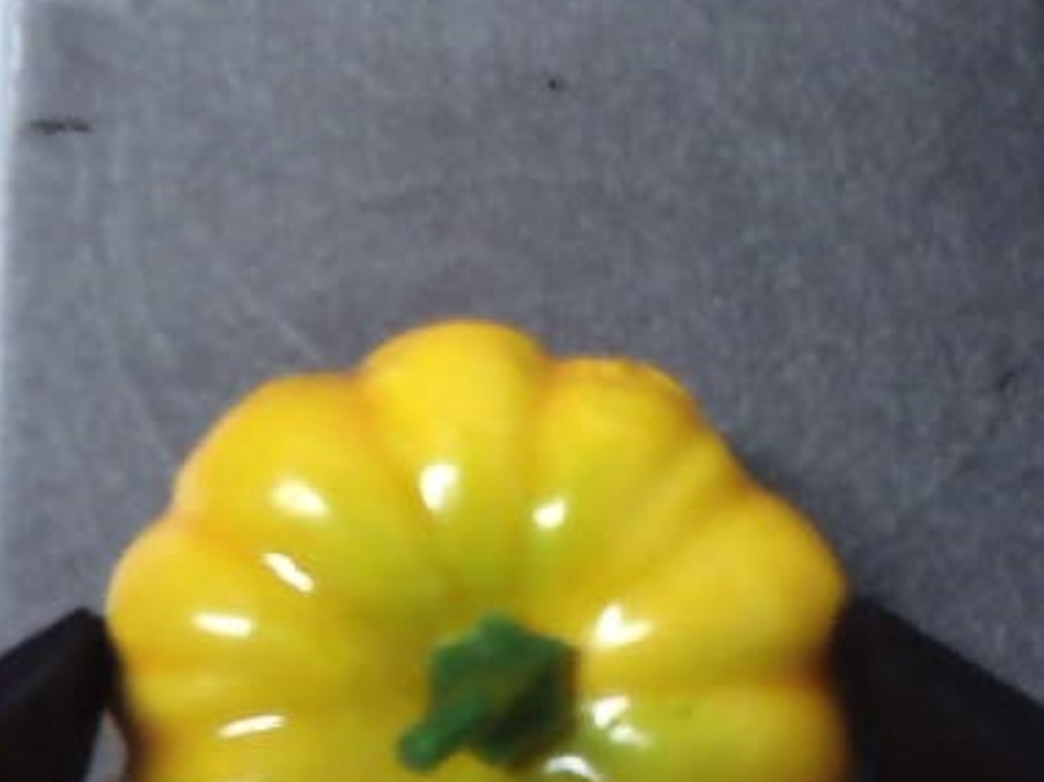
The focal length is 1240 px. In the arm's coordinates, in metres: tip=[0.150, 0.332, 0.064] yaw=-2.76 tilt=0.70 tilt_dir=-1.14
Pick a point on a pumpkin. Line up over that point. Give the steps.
Pumpkin: at (483, 772)
Where the gripper would land: (481, 648)
Offset right in the picture ~ 0.001 m
Offset up in the picture ~ -0.011 m
Picture right, in the arm's axes = (cos(yaw), sin(yaw)) = (cos(-2.76), sin(-2.76)) = (-0.928, -0.372)
Picture up, in the arm's axes = (-sin(yaw), cos(yaw)) = (0.372, -0.928)
Move = offset right * picture right + offset up * picture up = 0.001 * (-0.928, -0.372) + (-0.011) * (0.372, -0.928) = (-0.005, 0.010) m
Target = tip + move = (0.150, 0.332) + (-0.005, 0.010) = (0.145, 0.342) m
Length of the move = sqrt((-0.005)**2 + 0.010**2) = 0.011 m
Lined up before the move (within 0.02 m)? 0.011 < 0.02, so yes
